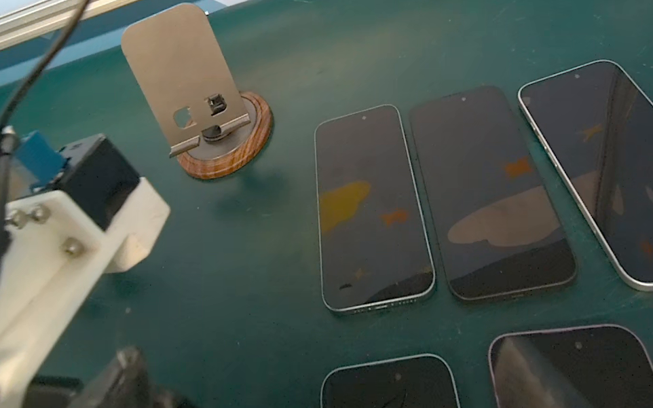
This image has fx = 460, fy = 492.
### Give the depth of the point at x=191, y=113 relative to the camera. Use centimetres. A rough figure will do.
36cm.

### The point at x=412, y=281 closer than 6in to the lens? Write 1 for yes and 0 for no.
0

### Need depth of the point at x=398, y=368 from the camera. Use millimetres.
267mm.

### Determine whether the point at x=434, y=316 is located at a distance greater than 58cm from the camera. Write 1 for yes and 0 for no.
0

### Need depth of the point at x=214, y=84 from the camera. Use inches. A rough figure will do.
14in.

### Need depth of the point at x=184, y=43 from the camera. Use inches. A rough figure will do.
13in.

